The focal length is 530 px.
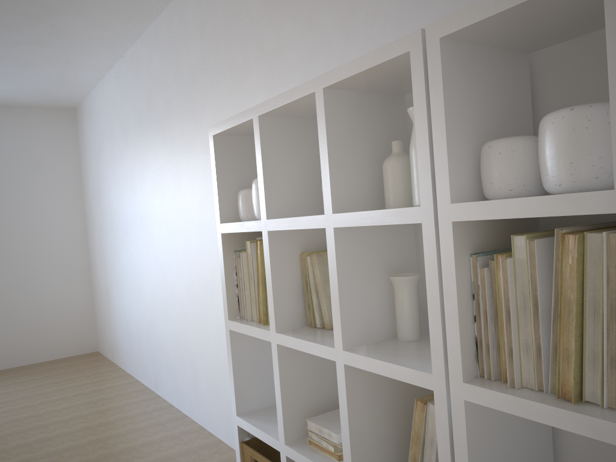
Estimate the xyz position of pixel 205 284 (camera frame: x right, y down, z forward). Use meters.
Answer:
(-0.64, 0.28, 3.34)

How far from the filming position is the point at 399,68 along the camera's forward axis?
4.62 feet

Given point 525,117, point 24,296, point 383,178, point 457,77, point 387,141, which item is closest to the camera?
point 457,77

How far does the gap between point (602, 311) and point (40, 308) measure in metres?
6.02

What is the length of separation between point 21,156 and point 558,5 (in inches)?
235

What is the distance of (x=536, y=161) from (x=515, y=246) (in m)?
0.19

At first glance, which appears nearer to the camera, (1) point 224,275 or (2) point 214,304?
(1) point 224,275

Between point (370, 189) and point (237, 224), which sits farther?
point (237, 224)

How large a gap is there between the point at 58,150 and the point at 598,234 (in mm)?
6084

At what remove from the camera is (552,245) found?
1.12 m

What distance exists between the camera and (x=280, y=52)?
239 centimetres

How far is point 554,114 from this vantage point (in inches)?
40.7

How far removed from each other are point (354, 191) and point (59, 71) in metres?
4.03

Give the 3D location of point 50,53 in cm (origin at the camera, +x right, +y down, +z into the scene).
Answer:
(-202, -146, 419)

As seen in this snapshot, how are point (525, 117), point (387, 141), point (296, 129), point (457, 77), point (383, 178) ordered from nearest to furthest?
point (457, 77)
point (525, 117)
point (383, 178)
point (387, 141)
point (296, 129)

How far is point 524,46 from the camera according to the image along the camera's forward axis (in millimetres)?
1301

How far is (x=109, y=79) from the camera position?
4.78 m

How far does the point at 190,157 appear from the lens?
11.0 ft

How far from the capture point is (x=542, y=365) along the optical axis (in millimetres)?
1108

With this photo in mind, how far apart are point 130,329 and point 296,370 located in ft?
11.1

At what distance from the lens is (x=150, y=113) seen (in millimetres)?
3924

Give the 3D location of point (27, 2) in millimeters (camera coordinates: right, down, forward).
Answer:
(-1712, -1444, 3255)

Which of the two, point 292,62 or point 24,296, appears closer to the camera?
point 292,62
